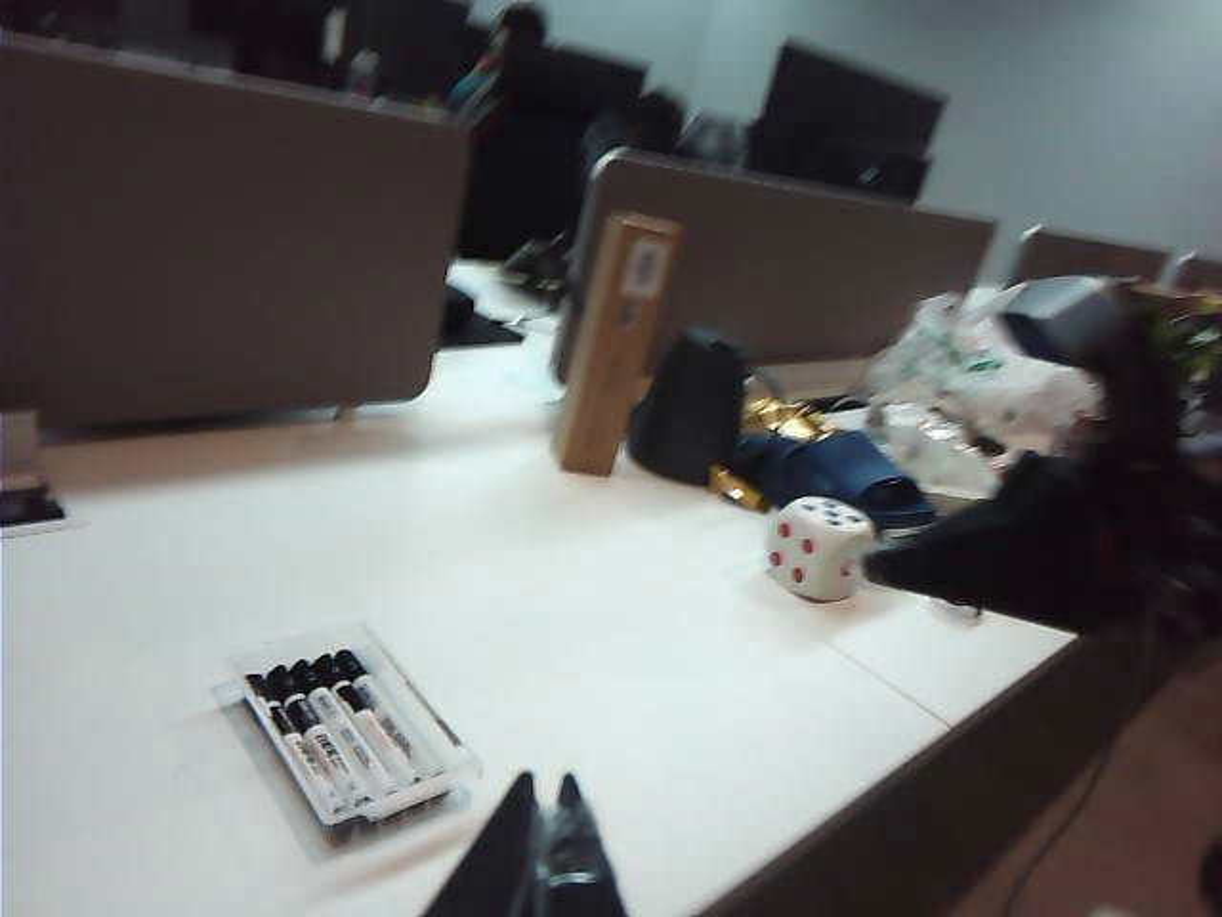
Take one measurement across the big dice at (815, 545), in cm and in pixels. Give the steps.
Actual size ≈ 10.5 cm
Edges: (797, 593), (833, 501)
Size in the image = √((833 - 797)² + (593 - 501)²) = 99 px
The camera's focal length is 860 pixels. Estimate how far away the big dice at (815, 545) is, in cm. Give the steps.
Distance from the camera = focal length × actual size / size in the image = 860 × 10.5 / 99 = 91.2 cm
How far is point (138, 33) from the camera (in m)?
2.516
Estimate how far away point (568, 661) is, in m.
0.702
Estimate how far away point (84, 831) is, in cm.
46.6
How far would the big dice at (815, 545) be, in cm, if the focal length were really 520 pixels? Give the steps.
Distance from the camera = focal length × actual size / size in the image = 520 × 10.5 / 99 = 55.2 cm
